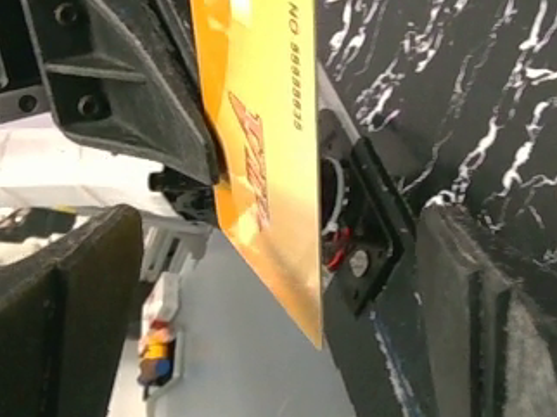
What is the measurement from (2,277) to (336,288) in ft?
1.453

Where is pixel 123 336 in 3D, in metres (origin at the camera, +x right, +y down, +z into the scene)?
(-0.030, 0.024, 0.135)

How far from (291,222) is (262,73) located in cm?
3.2

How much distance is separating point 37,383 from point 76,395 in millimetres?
17

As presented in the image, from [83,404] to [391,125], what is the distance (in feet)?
1.381

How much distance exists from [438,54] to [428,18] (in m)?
0.040

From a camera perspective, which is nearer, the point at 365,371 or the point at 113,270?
the point at 113,270

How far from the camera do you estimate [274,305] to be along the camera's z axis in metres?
0.647

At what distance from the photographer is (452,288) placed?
0.376 ft

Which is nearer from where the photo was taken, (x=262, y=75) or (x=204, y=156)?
(x=262, y=75)

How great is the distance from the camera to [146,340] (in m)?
0.939

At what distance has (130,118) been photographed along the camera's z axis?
205mm

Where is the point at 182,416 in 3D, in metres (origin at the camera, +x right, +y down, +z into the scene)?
(-0.113, 0.245, 0.846)

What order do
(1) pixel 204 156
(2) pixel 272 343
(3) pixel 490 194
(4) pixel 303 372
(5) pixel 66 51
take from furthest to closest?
(2) pixel 272 343 > (4) pixel 303 372 > (3) pixel 490 194 > (5) pixel 66 51 > (1) pixel 204 156

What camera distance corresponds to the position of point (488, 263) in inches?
4.05

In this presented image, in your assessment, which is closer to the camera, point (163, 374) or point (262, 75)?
point (262, 75)

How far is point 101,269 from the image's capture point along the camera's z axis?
0.119 meters

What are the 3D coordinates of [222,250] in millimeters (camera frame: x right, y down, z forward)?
(-66, 48, 823)

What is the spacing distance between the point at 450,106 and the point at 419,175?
0.171 feet

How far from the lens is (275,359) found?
625 mm

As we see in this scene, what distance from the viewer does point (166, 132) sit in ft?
0.596

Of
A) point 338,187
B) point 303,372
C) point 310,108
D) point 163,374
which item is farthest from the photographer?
point 163,374

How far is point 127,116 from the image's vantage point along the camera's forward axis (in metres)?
0.207
